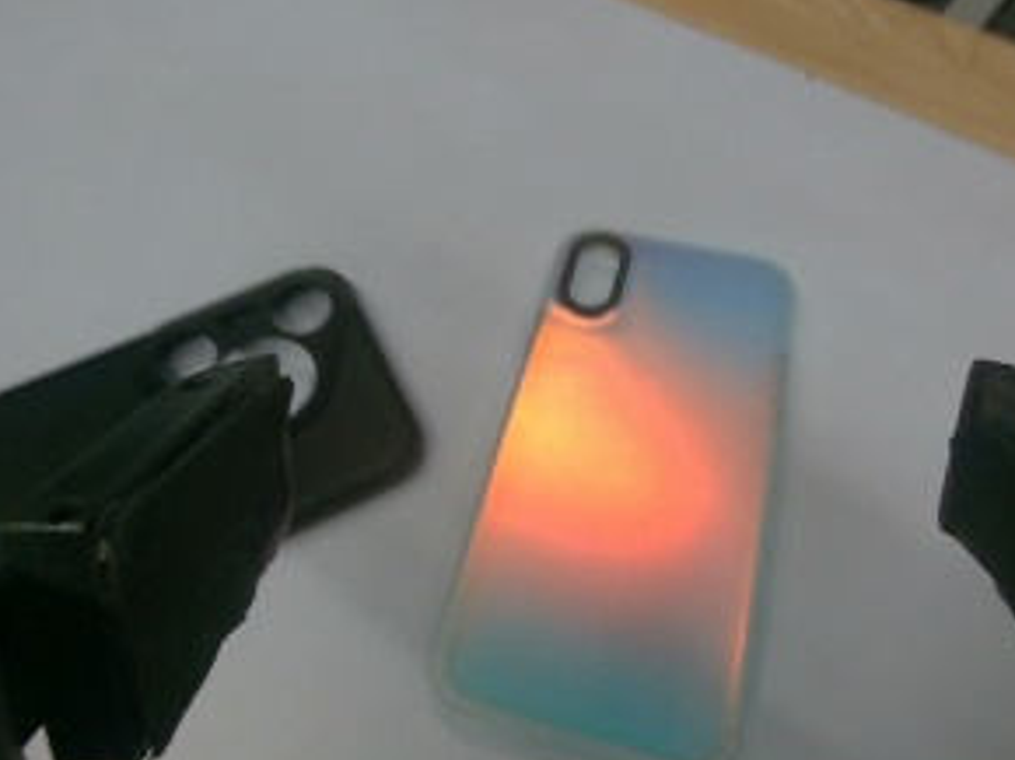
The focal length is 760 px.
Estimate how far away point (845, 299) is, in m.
0.24
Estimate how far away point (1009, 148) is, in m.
0.30
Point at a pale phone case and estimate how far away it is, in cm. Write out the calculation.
Location: (621, 495)
Edge pixels: (490, 475), (766, 521)
Apparent size = √((766 - 490)² + (521 - 475)²) = 280 px
Actual size ≈ 7.5 cm
Distance = focal length × actual size / apparent size = 760 × 7.5 / 280 = 20.4 cm
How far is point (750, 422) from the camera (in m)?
0.22
